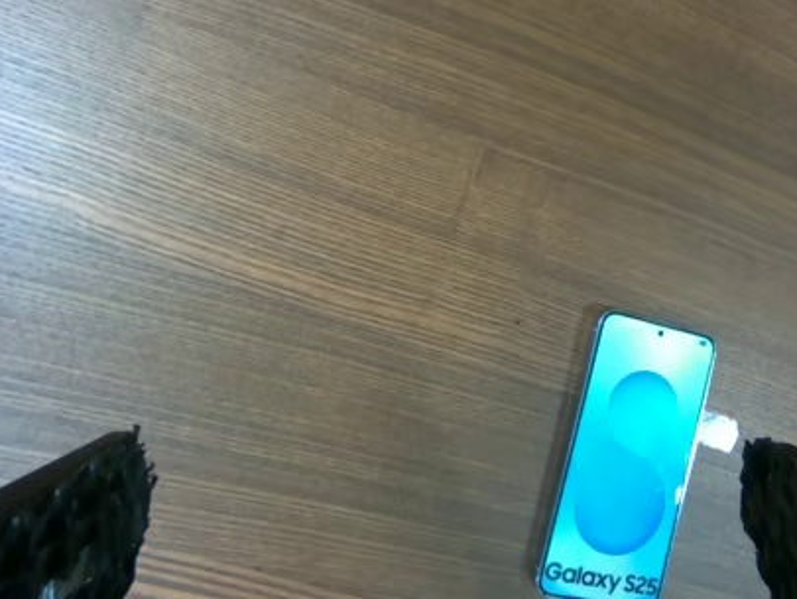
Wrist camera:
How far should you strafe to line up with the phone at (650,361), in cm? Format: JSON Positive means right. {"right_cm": 10.0}
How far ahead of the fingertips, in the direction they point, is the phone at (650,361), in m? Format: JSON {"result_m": 0.201}
